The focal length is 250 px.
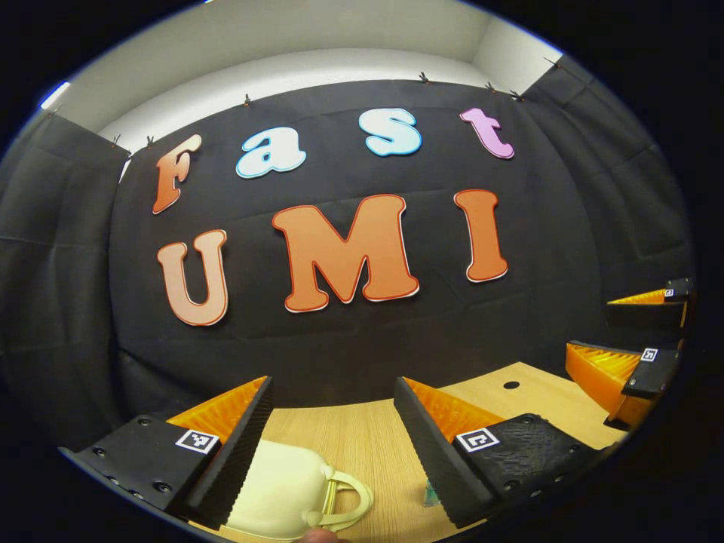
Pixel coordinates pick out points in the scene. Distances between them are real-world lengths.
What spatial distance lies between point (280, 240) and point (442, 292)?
517 mm

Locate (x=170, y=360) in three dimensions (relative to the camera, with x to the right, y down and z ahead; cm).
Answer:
(-71.1, 38.6, 63.9)

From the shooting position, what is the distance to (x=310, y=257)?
2.196 ft

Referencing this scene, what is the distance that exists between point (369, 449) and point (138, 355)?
0.963 meters

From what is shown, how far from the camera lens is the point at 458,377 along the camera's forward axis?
2.339 feet

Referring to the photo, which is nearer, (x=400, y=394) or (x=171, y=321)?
(x=400, y=394)

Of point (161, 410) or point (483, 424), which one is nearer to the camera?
point (483, 424)

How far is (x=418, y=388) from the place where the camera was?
122 millimetres

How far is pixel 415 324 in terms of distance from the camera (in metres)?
0.699

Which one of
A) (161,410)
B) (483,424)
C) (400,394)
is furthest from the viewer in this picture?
(161,410)

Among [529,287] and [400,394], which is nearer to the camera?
[400,394]

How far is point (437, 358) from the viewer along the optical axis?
706 millimetres

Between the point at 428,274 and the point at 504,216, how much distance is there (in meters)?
0.362

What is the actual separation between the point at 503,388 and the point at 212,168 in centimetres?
127.6

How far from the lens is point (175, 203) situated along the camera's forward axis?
25.20 inches

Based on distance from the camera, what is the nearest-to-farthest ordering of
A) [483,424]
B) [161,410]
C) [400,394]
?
[483,424]
[400,394]
[161,410]

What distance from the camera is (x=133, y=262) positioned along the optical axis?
622mm

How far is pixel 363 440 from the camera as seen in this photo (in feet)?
1.588

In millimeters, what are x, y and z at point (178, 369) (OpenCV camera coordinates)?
(-680, 425, 642)

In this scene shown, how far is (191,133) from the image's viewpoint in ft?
2.132

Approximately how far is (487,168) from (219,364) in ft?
3.999

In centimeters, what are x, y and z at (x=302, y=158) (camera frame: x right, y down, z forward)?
(-18.2, -42.1, 69.3)

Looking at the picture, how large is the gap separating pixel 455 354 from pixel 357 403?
14.54 inches
